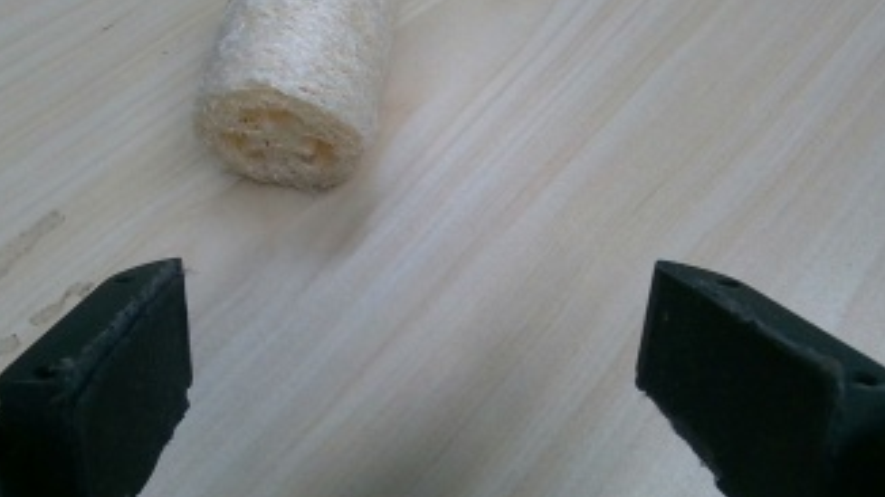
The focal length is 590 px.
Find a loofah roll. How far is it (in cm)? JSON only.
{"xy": [297, 58], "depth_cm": 14.0}
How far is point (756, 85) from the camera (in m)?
0.19
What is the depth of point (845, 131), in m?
0.18
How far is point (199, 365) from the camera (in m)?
0.15
